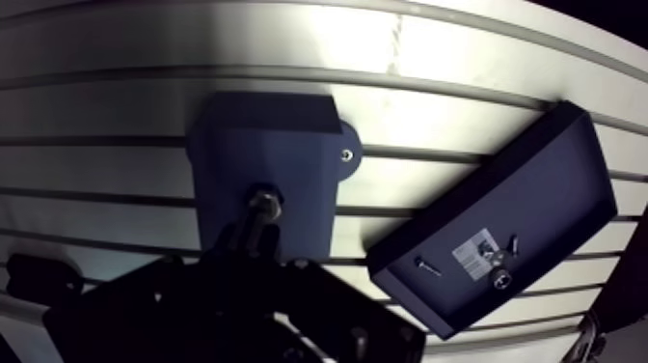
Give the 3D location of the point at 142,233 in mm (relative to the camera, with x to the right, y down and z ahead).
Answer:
(-148, 34, 281)

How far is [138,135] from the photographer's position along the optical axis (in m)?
0.25

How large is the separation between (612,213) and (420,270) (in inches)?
7.59

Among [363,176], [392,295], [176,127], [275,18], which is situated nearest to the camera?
[275,18]

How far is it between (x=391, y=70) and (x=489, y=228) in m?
0.16

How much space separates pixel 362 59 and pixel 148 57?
0.458ft

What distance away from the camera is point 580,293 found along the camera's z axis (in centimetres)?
35.5

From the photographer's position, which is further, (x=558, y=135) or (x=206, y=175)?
(x=558, y=135)

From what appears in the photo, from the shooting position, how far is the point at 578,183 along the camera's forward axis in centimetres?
27.0

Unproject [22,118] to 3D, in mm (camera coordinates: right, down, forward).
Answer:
(-240, -59, 222)

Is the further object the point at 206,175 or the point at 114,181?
the point at 114,181

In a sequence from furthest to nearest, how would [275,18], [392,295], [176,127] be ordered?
1. [392,295]
2. [176,127]
3. [275,18]

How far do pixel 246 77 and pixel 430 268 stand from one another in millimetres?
209

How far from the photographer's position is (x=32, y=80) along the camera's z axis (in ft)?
0.70

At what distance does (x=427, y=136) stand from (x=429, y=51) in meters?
0.06

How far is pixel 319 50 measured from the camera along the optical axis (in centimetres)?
21.8

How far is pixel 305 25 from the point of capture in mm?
210

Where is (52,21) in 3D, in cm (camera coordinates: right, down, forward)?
(-18.9, -12.0, 19.0)

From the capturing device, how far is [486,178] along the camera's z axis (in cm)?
25.0

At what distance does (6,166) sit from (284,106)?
0.27 meters

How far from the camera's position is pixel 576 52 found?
222mm

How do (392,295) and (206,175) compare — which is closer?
(206,175)

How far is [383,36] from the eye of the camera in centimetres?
21.4
